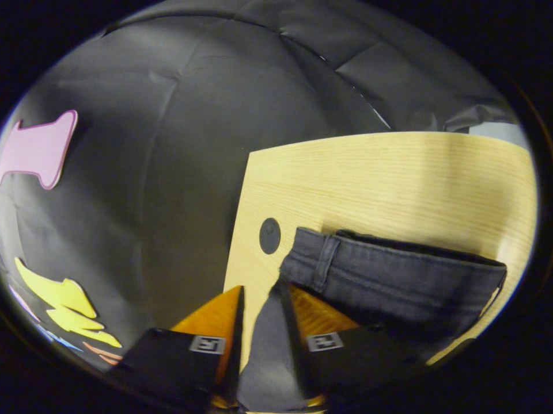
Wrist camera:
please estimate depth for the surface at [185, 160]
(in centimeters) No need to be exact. 29 cm.
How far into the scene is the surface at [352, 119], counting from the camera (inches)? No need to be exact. 18 in.
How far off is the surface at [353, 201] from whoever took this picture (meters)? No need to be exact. 0.15 m.
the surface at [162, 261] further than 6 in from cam Yep.
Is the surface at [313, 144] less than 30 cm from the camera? Yep.
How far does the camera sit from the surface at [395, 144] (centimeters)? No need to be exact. 12 cm.
